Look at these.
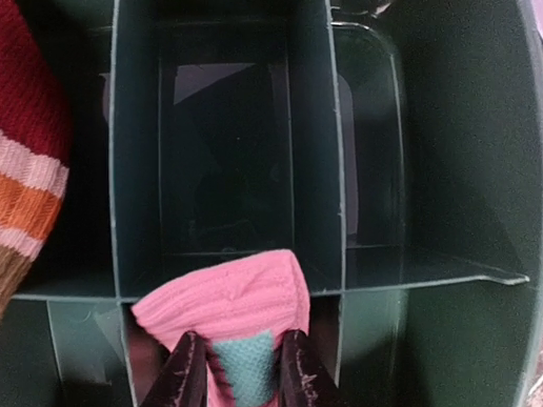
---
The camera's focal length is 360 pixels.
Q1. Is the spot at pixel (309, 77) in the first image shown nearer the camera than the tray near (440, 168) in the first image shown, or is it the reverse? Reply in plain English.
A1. I'd say the spot at pixel (309, 77) in the first image shown.

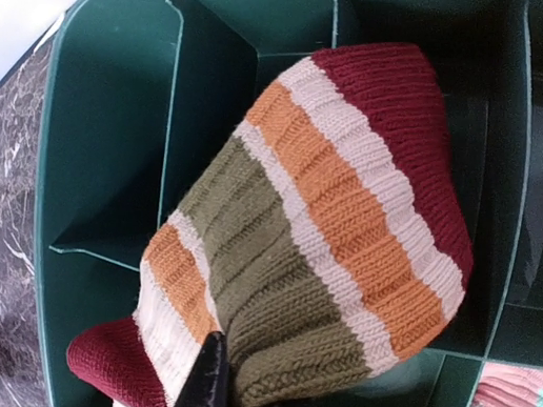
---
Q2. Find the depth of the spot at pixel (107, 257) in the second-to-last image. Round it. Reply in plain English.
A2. I'd estimate 14 centimetres.

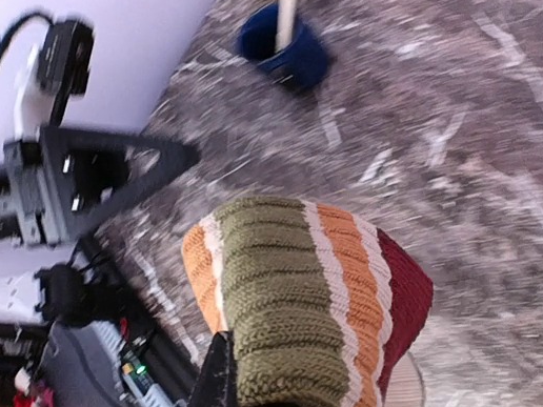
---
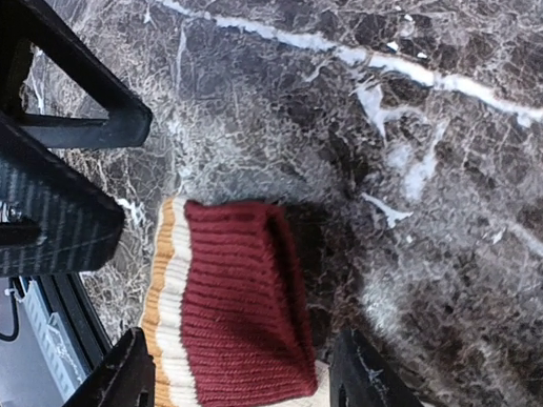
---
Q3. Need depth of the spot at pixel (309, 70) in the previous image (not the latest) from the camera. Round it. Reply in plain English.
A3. Estimated at 39 centimetres.

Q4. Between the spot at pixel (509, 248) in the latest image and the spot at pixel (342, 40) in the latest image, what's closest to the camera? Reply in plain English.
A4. That's the spot at pixel (509, 248) in the latest image.

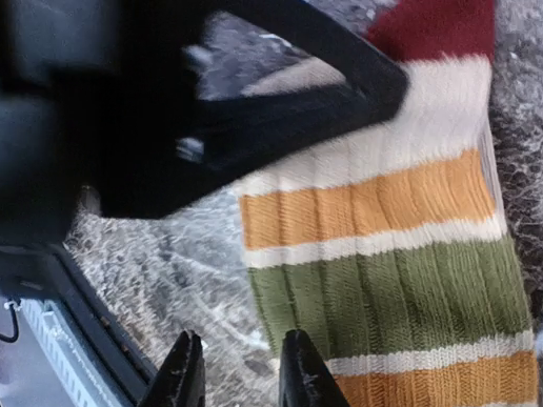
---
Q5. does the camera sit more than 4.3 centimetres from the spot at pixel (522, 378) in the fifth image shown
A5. yes

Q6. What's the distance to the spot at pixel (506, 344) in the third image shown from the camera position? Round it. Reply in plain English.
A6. Somewhere near 25 centimetres.

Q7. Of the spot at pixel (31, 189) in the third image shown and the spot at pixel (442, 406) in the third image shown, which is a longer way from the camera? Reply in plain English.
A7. Farther: the spot at pixel (442, 406) in the third image shown

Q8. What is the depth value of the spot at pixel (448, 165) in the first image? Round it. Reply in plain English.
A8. Roughly 13 centimetres from the viewpoint.

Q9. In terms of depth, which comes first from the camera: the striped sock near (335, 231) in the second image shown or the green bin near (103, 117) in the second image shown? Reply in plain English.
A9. That's the striped sock.

